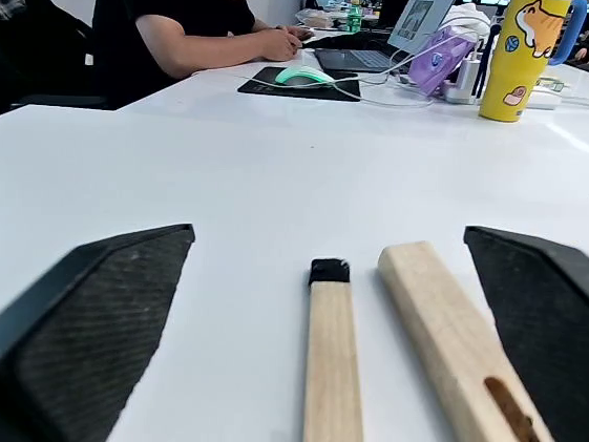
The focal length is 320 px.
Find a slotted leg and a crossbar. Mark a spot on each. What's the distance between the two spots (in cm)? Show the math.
Slotted leg: at (455, 337), depth: about 15.8 cm
Crossbar: at (333, 359), depth: about 15.0 cm
Gap in the image plane: about 6.1 cm
Depth gap = 15.8 - 15.0 = 0.8 cm
Straight-line distance = sqrt(gap in the image plane^2 + depth gap^2) = sqrt(6.1^2 + 0.8^2) = 6.2 cm
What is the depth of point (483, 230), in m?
0.09
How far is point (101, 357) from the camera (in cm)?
5.8
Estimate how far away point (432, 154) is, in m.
0.40
